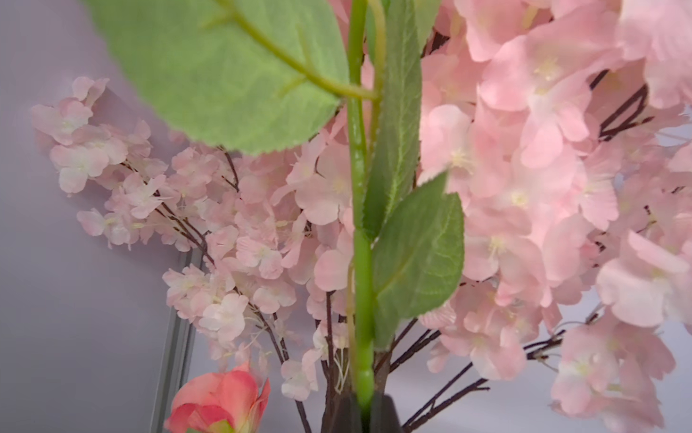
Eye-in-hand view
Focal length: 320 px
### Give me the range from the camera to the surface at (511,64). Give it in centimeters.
11.3 centimeters.

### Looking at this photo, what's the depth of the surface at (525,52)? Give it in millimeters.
110 millimeters.

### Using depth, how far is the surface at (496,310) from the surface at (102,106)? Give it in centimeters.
36.8 centimeters.

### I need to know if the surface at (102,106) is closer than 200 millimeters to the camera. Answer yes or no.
No.

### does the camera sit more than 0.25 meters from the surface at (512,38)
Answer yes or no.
No.

